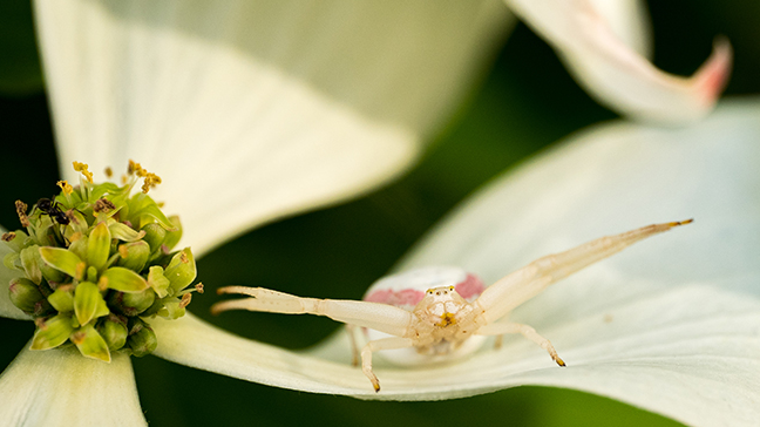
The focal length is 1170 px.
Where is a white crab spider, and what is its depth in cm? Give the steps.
Position in the image: (443, 304)
Opposite edges: (211, 311), (690, 219)
Span in pixels = √((690 - 211)² + (311 - 219)²) = 488 px
Real span ≈ 2.4 cm
Depth = focal length · real span / span in pixels = 1170 · 2.4 / 488 = 5.8 cm
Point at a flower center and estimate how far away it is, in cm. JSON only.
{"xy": [99, 264], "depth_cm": 5.4}
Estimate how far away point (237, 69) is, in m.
0.07
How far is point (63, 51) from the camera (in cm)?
6.4
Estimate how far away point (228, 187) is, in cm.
6.5
